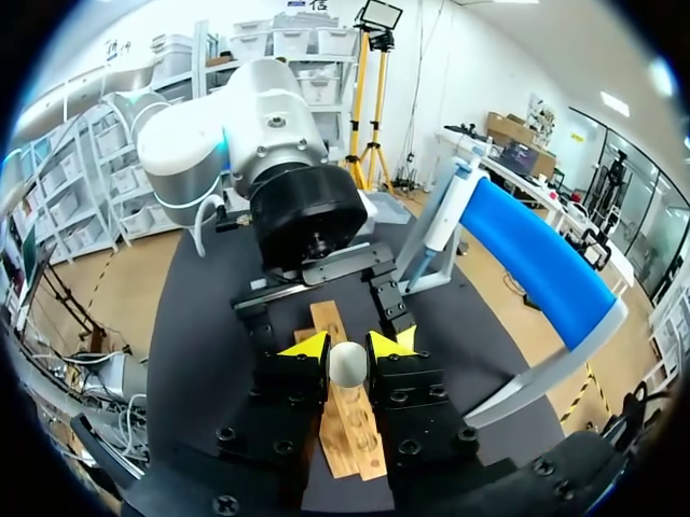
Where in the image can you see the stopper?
(347, 362)

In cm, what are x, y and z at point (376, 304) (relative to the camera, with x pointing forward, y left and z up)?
(18.7, -2.3, -4.4)

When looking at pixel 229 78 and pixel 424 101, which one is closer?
pixel 229 78

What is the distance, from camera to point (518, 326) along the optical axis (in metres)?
1.203

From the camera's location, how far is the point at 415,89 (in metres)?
1.938

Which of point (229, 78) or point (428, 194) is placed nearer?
point (229, 78)

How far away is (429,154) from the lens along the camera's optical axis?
2.532 m

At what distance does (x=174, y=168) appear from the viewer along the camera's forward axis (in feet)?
0.543

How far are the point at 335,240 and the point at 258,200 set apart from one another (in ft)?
0.179

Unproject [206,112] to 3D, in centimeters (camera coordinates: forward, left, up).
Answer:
(17.1, 15.0, 14.6)

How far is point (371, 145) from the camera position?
1842 millimetres

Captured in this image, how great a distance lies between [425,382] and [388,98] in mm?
2519

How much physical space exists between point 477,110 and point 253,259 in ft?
10.548

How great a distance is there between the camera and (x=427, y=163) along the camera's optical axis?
2.599m

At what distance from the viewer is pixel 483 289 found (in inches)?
57.99

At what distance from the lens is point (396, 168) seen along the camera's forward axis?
2531 millimetres

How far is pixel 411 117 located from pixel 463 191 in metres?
2.440

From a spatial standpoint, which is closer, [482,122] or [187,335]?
[187,335]

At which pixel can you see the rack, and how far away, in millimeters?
(347, 425), 186 millimeters
